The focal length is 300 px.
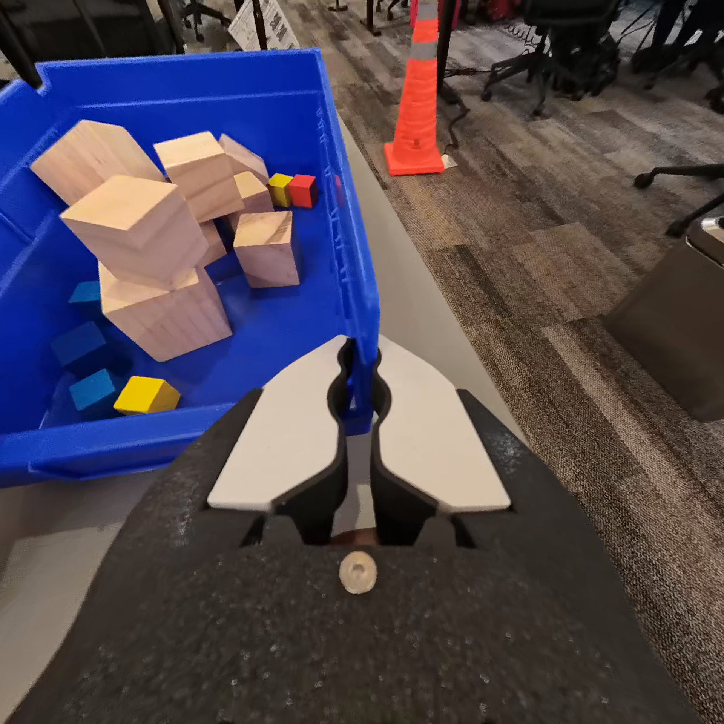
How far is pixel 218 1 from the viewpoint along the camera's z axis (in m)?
3.582

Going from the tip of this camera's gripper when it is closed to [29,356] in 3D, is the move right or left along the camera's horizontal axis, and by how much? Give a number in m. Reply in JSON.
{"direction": "left", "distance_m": 0.199}

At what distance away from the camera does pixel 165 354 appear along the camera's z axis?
200 mm

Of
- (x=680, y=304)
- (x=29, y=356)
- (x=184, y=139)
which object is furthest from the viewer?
(x=680, y=304)

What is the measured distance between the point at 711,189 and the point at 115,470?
96.19 inches

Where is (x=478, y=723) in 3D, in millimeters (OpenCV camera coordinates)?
(14, 43, 36)

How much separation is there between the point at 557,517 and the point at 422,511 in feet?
0.087

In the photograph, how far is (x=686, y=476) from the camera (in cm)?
80.0

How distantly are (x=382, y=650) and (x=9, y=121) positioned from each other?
1.122ft

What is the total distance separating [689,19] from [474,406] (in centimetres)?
375.0

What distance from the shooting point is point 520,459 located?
7.3 centimetres

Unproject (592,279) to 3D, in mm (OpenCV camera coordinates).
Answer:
(902, -321, 1188)

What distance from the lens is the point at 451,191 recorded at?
5.028ft

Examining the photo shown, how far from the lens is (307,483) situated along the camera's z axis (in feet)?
0.218

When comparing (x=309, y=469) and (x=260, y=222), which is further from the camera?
(x=260, y=222)

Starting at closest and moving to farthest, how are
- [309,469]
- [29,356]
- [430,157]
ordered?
[309,469] → [29,356] → [430,157]

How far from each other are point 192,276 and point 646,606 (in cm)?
104.5

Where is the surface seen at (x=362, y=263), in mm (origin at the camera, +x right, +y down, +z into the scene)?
(0, -35, 109)

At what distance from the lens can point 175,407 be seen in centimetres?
18.7

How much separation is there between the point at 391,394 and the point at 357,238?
63 mm

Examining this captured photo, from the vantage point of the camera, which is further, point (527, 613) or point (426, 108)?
point (426, 108)

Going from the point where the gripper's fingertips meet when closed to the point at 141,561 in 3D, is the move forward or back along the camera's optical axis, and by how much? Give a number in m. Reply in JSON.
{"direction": "back", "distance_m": 0.090}

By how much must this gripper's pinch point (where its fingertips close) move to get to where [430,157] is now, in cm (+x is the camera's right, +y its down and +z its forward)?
(36.1, -106.6, 145.7)

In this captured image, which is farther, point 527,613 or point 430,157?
point 430,157

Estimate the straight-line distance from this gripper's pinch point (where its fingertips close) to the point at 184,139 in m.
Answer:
0.204

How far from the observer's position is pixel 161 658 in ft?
0.133

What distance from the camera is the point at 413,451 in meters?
0.075
